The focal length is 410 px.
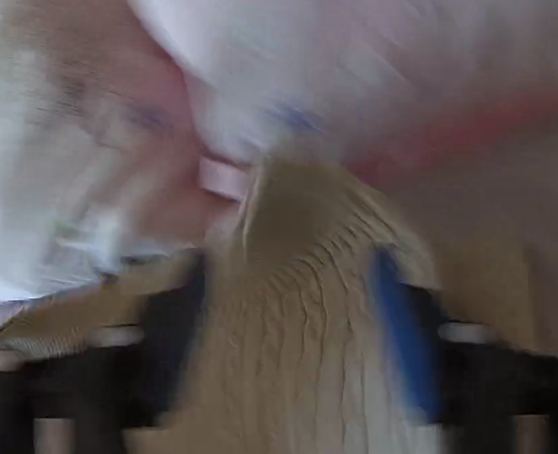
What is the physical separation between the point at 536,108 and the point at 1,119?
0.387 metres

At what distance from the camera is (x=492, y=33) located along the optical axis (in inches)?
6.09

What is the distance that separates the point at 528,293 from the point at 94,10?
0.316m

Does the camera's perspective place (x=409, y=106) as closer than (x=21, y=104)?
Yes

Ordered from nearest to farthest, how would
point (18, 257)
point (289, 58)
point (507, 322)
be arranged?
point (507, 322), point (289, 58), point (18, 257)

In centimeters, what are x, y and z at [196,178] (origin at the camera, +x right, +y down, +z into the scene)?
(-6.3, -3.6, 31.0)

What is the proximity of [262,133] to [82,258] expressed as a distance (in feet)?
0.744

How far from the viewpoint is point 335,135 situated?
223mm

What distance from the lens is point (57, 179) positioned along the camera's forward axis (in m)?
0.304

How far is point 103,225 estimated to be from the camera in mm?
315

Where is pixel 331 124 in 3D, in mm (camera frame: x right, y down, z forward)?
(28, -54, 215)

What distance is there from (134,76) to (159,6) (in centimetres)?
7.6

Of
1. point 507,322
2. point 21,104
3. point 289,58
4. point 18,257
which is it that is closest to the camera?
point 507,322

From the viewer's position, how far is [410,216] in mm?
220

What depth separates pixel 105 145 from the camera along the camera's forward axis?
287 mm

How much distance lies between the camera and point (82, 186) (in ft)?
0.998

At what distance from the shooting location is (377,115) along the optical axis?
0.676 ft

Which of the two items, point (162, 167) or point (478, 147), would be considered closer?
point (478, 147)

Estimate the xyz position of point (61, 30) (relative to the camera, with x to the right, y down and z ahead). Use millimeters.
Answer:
(-160, -134, 244)

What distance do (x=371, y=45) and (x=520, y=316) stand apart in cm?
13.9

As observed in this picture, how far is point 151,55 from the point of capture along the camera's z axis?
0.269 meters

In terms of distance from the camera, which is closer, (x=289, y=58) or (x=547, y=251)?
(x=547, y=251)

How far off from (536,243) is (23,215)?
1.285 ft
